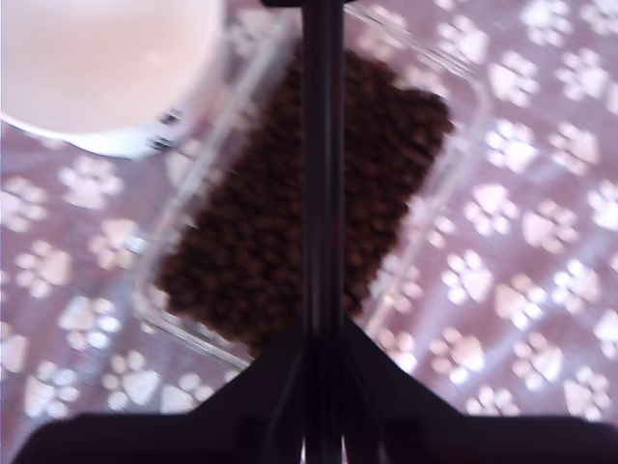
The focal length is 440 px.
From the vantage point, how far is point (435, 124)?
0.768ft

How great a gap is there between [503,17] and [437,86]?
6.3cm

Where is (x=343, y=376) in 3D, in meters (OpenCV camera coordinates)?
(0.006, 0.033, 0.103)

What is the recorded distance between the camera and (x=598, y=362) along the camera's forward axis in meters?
0.28

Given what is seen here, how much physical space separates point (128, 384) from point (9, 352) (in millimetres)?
72

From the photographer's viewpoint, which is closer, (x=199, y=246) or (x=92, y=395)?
(x=199, y=246)

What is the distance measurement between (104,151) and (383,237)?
17.3cm

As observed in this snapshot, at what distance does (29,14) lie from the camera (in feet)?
0.72

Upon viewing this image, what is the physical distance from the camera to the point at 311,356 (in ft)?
0.34

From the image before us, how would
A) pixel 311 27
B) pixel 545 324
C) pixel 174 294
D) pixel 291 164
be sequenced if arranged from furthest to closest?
pixel 545 324 → pixel 291 164 → pixel 174 294 → pixel 311 27

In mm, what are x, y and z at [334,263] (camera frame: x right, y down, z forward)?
(4, 7, 101)

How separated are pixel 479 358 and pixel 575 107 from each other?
17.2 cm

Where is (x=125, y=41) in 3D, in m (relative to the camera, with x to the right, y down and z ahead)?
(-0.099, -0.100, 0.229)

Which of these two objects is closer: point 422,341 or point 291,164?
point 291,164

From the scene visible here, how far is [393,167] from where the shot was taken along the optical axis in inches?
9.41

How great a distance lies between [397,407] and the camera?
7.9cm

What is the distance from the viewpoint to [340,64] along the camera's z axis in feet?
0.31

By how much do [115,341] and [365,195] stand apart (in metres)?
0.17

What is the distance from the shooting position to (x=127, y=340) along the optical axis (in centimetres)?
26.0

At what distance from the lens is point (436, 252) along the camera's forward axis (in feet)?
0.91

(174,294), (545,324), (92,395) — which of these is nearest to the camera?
(174,294)

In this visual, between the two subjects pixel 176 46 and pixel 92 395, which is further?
pixel 92 395

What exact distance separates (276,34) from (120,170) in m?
0.13
